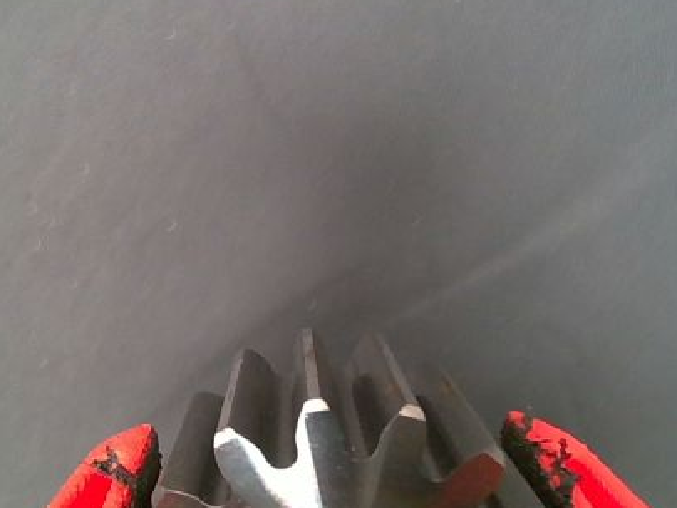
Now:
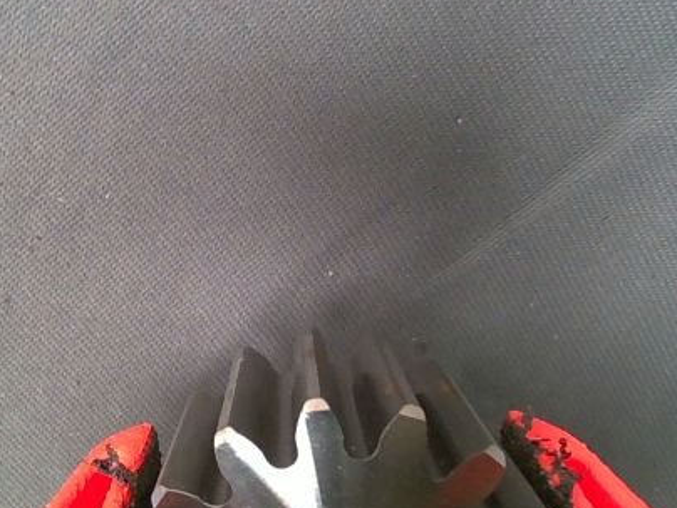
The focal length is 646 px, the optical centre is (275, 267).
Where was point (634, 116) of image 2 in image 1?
[516, 228]
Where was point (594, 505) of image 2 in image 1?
on the gripper
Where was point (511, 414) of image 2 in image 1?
on the gripper
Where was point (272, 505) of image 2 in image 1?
moved
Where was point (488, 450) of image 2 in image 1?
on the gripper
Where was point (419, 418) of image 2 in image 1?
on the gripper
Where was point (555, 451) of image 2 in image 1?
on the gripper
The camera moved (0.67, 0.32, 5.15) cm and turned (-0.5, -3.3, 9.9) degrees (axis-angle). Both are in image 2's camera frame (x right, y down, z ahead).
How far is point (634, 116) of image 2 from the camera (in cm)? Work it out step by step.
Same point in image 1: (516, 228)
Lens distortion: small
Corrected for the turn = (516, 228) rotated by (0.5, 3.3, -9.9) degrees = (548, 176)
Parallax in x = 548 − 634 = -86 px
Pixels from centre = 548 − 275 = 273 px
Depth = (focal length × move right − pixels from centre × move ahead) ÷ parallax = (646 × 0.67 − 273 × 5.15) ÷ (-86) = (432.82 − 1405.95) ÷ (-86) = -973.13 ÷ (-86) = 11.3 cm
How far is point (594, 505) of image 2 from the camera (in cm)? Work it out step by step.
Same point in image 1: it moves with the camera, so can't triangulate
Depth ≈ 7.2 cm
